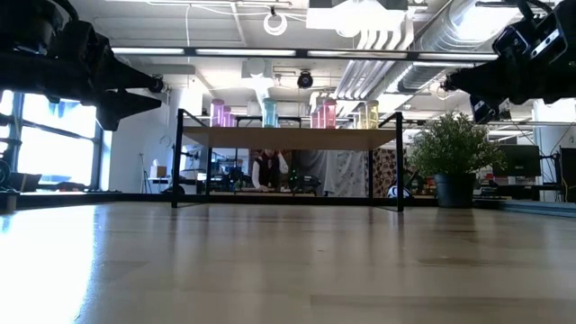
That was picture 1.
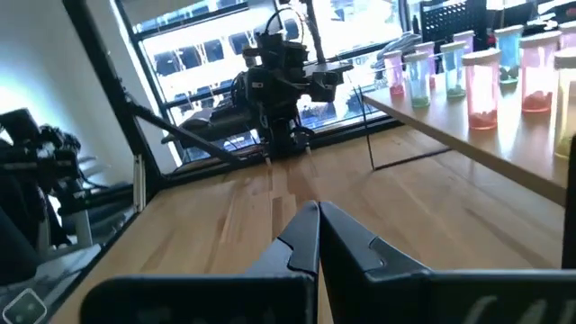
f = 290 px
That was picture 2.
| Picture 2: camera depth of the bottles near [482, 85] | 24 cm. |
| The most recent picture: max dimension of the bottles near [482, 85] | 6 cm. |
